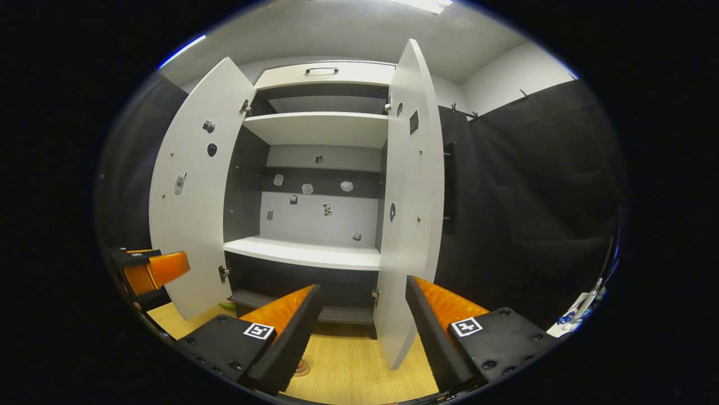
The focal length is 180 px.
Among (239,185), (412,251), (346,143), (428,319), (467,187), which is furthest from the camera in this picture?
(467,187)

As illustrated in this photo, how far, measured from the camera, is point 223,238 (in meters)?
0.412

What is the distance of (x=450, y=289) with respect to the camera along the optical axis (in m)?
0.923

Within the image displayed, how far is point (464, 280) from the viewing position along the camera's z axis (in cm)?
92.1

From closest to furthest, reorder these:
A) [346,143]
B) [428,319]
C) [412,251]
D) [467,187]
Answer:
[428,319], [412,251], [346,143], [467,187]

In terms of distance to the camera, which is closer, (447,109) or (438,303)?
(438,303)

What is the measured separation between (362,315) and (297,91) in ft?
3.042

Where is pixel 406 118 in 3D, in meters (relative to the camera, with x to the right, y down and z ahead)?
(0.090, -0.195, 0.304)

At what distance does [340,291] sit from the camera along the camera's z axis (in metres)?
0.655

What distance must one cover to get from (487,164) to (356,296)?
112.8 centimetres

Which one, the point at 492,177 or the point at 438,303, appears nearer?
the point at 438,303

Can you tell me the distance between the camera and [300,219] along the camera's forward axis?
0.736 m

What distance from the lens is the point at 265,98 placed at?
1.656ft

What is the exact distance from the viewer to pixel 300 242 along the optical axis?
66.6 cm

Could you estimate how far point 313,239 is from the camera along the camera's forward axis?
0.740 meters

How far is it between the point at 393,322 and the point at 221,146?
0.629 m

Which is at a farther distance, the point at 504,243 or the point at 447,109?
the point at 447,109

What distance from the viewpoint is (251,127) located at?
487 mm

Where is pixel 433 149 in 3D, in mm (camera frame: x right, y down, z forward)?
(89, -79, 196)

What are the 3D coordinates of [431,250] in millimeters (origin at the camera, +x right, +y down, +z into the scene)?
(83, 58, 192)

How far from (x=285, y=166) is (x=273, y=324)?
30.34 inches

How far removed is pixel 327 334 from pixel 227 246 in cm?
49.1

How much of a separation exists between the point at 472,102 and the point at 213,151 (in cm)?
238.0
